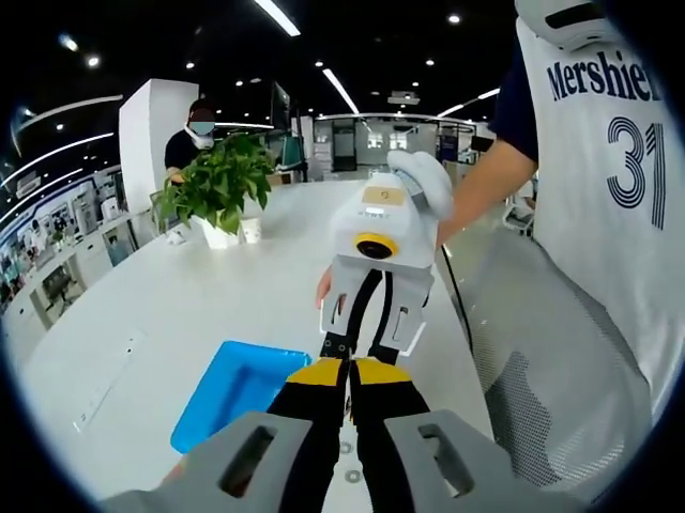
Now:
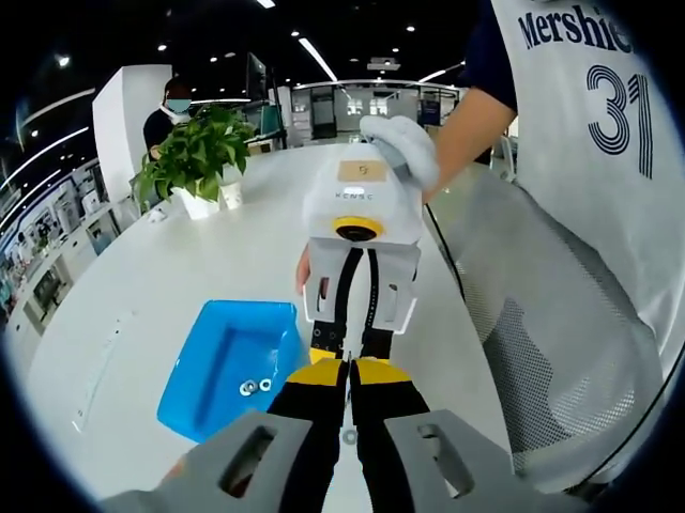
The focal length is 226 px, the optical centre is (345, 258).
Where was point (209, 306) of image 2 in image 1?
[225, 346]
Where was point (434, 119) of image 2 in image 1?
[451, 154]
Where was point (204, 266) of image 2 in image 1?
[221, 300]
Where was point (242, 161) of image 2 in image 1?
[263, 197]
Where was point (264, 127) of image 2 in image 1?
[286, 158]
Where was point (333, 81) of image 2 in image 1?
[354, 114]
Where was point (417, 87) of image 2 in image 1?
[436, 121]
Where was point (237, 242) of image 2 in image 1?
[254, 279]
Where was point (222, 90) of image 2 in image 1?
[246, 114]
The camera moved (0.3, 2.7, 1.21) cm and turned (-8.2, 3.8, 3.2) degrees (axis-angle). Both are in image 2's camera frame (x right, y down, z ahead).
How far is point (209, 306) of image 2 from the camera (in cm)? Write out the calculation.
In image 1: (225, 346)
Lens distortion: too large to triangulate
Depth: about 23.5 cm
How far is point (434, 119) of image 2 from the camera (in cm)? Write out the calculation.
In image 1: (451, 154)
Lens distortion: too large to triangulate
Depth: about 460.5 cm
